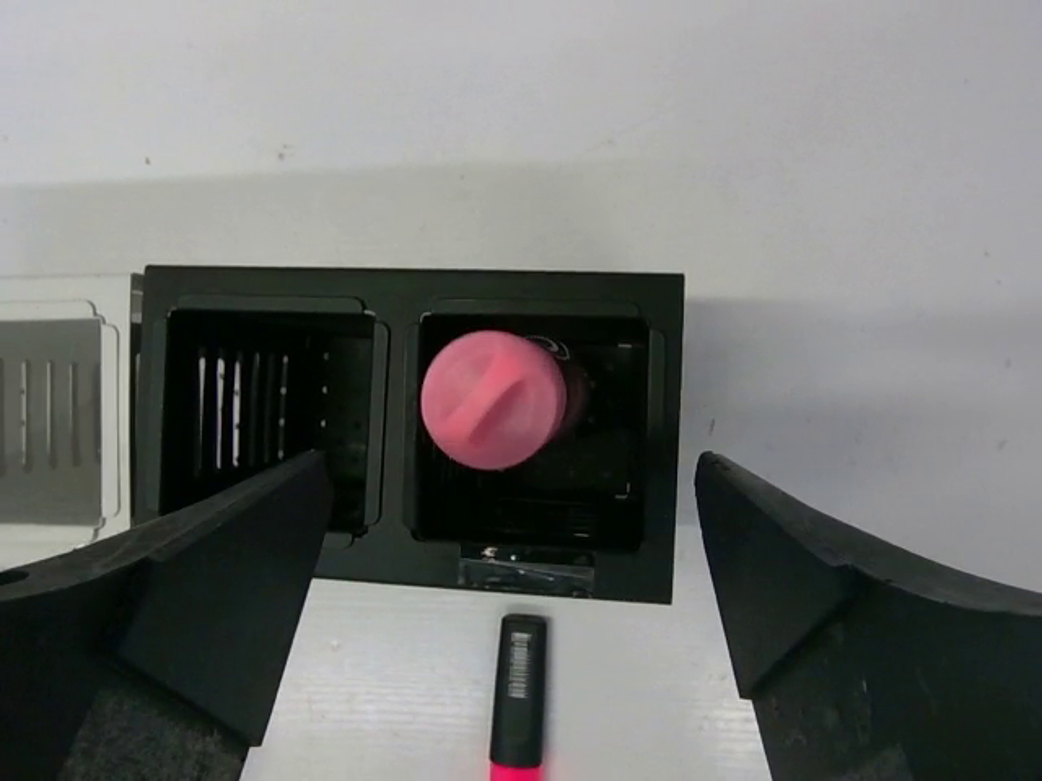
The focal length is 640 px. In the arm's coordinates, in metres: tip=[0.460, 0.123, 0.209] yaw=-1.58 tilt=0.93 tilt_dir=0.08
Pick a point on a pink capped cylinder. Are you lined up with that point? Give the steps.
Pink capped cylinder: pixel (495, 399)
Where the gripper would land, going straight down: (532, 458)
Error right in the picture ≈ -0.009 m
Error up in the picture ≈ 0.017 m
Picture right, in the arm's axes = (cos(yaw), sin(yaw)) = (cos(-1.58), sin(-1.58)) = (-0.009, -1.000)
Picture up, in the arm's axes = (-sin(yaw), cos(yaw)) = (1.000, -0.009)
Move = error right × picture right + error up × picture up = -0.009 × (-0.009, -1.000) + 0.017 × (1.000, -0.009) = (0.017, 0.009) m
New position = tip + move = (0.460, 0.123) + (0.017, 0.009) = (0.477, 0.132) m
Length of the move = √(0.017² + 0.009²) = 0.019 m
Lined up (within 0.02 m)? 0.019 < 0.02, so yes
